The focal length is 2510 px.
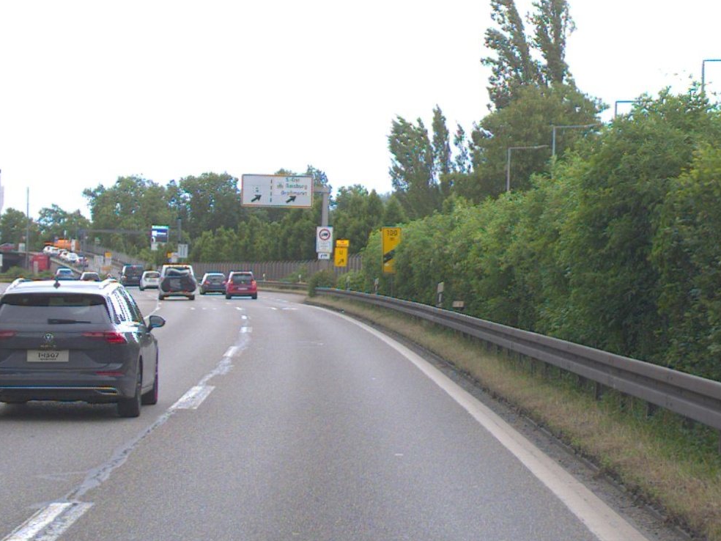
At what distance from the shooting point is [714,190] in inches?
932

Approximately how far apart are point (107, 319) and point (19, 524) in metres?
10.6

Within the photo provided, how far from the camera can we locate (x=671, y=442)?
1985 centimetres

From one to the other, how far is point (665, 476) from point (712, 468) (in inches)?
12.9

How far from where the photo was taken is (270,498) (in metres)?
17.2

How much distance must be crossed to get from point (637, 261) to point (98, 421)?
19.9 ft

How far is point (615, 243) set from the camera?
89.9 ft

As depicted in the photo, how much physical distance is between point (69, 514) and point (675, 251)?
10.7m

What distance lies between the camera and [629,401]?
2321 centimetres

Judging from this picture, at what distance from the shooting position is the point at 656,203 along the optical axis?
85.2 ft

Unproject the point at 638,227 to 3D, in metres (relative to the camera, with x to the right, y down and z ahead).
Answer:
(2.91, -0.44, 26.23)

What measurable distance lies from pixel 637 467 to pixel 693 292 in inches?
231

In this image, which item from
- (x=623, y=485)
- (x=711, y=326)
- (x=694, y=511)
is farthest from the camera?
(x=711, y=326)

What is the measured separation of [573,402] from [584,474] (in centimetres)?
683

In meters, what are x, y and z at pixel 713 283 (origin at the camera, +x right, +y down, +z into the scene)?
(3.31, 0.12, 23.52)

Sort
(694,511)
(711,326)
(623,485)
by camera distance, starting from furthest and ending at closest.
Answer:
(711,326) → (623,485) → (694,511)

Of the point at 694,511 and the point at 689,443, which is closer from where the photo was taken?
the point at 694,511

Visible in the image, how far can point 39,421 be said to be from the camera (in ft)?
85.1

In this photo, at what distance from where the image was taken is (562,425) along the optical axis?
24.4 metres

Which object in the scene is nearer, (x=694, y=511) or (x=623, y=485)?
(x=694, y=511)

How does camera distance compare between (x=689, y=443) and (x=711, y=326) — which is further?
(x=711, y=326)

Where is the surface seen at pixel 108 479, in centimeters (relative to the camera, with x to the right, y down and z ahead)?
(-187, 154, 1863)

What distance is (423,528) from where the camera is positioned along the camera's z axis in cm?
1520
